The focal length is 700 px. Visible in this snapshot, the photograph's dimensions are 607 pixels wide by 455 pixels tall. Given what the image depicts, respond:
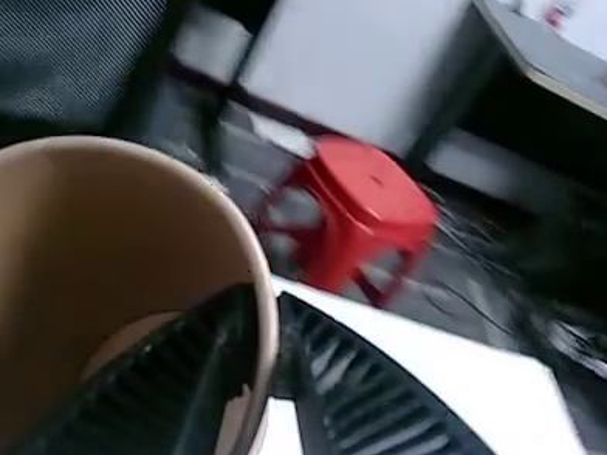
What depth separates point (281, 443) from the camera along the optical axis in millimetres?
467

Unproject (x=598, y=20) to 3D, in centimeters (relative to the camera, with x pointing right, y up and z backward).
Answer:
(89.8, 63.1, -214.8)

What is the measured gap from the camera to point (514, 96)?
2.111 m

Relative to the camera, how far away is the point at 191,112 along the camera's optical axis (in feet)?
6.673

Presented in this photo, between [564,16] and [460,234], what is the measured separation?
2.456 feet

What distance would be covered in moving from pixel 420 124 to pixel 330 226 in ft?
3.205

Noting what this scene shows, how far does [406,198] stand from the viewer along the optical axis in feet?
4.786

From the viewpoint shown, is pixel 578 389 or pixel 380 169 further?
pixel 578 389

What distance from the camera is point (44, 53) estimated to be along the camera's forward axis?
2.199ft

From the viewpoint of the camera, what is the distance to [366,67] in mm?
2156

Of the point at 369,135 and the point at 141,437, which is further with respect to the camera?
the point at 369,135

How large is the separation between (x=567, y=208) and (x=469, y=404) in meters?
1.885

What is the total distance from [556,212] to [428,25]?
74.7 cm

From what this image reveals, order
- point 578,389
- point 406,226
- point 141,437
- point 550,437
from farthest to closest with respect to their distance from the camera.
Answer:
point 578,389
point 406,226
point 550,437
point 141,437

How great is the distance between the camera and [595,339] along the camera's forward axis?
2086mm

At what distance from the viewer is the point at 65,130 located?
28.81 inches

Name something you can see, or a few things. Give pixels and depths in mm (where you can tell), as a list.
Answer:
- cup [5,321]
- red stool [344,212]: 1382 mm

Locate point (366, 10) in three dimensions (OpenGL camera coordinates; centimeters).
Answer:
(18.4, 63.8, -204.2)
